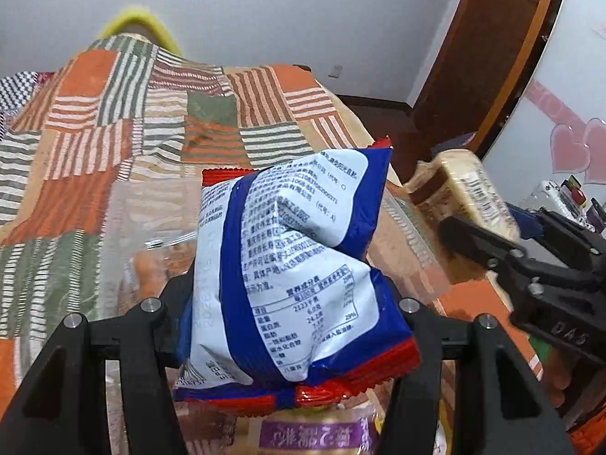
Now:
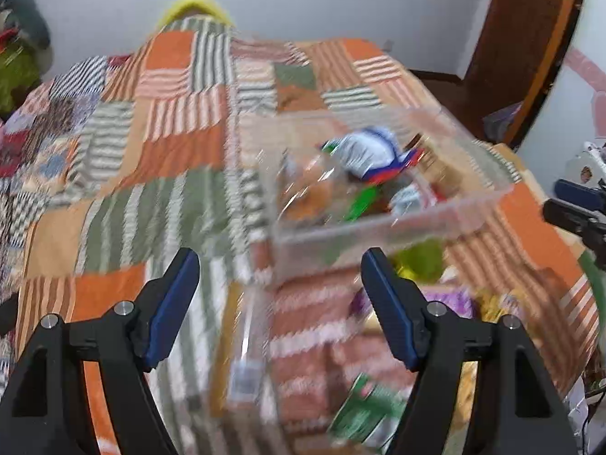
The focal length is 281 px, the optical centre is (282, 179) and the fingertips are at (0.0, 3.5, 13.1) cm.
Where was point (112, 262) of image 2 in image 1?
out of view
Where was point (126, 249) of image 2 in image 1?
[3, 318]
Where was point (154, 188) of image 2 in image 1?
[30, 250]
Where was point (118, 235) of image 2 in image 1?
out of view
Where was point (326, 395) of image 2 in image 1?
out of view
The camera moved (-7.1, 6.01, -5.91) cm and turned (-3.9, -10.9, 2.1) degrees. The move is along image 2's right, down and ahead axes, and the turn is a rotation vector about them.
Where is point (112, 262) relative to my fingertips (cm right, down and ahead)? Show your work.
Match in image 1: out of view, so can't triangulate
Depth by eye ≈ 25.2 cm
Right of the camera ≈ -18.4 cm
Down from the camera ≈ 8.9 cm
Offset = (right, down, depth) − fingertips = (-18.4, 8.9, 25.2) − (0.0, 3.5, 13.1) = (-18.4, 5.4, 12.1) cm
Is that point where the fingertips would close? no
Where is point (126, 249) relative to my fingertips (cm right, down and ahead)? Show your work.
Match in image 1: (3, 318)
Lens distortion: too large to triangulate
Depth by eye ≈ 26.0 cm
Right of the camera ≈ -16.7 cm
Down from the camera ≈ 7.5 cm
Offset = (right, down, depth) − fingertips = (-16.7, 7.5, 26.0) − (0.0, 3.5, 13.1) = (-16.7, 4.0, 12.9) cm
Is that point where the fingertips would close? no
